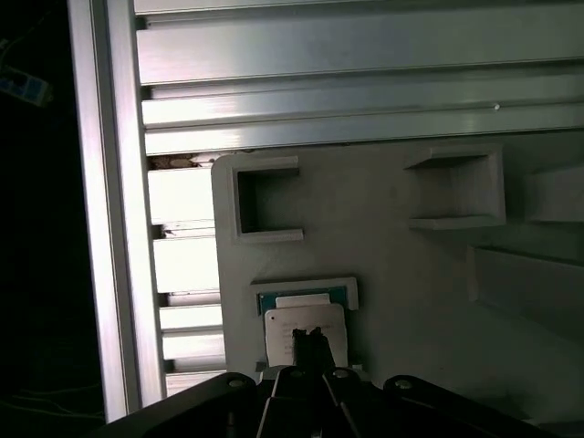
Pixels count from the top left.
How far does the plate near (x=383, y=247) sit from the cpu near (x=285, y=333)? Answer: Looks like 7.2 centimeters.
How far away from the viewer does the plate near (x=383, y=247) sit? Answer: I'd estimate 20.3 centimeters.
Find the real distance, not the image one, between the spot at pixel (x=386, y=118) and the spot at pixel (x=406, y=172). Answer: Somewhere around 3.4 centimeters.
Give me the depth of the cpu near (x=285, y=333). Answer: 18.9 centimeters, roughly.
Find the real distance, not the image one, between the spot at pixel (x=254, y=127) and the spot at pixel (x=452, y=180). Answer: Best guess: 11.6 centimeters.
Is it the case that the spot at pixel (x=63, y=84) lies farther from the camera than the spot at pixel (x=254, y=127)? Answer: yes
